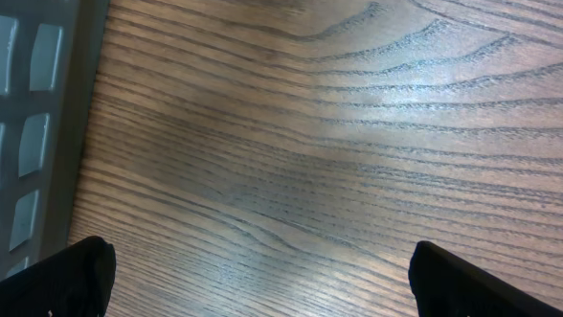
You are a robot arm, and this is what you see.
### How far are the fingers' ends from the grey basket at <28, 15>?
112 millimetres.

